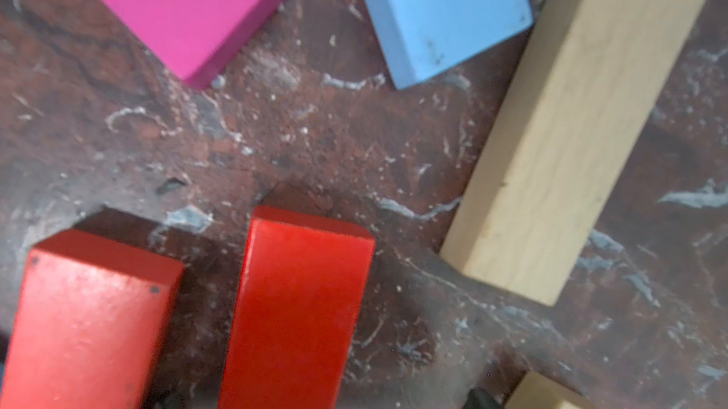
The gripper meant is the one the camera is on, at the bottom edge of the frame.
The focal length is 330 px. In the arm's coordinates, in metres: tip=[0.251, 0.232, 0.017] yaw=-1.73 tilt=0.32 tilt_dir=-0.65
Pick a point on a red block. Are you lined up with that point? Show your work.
Red block: pixel (296, 330)
Where the gripper would land: (324, 406)
Offset right in the picture ≈ -0.008 m
Offset up in the picture ≈ 0.027 m
Picture right, in the arm's axes = (cos(yaw), sin(yaw)) = (cos(-1.73), sin(-1.73)) = (-0.159, -0.987)
Picture up, in the arm's axes = (-sin(yaw), cos(yaw)) = (0.987, -0.159)
Move = offset right × picture right + offset up × picture up = -0.008 × (-0.159, -0.987) + 0.027 × (0.987, -0.159) = (0.028, 0.004) m
Goal = tip + move = (0.251, 0.232) + (0.028, 0.004) = (0.279, 0.236) m
Distance to move = √(0.028² + 0.004²) = 0.028 m
Lined up (within 0.02 m)? 0.028 ≥ 0.02, so no
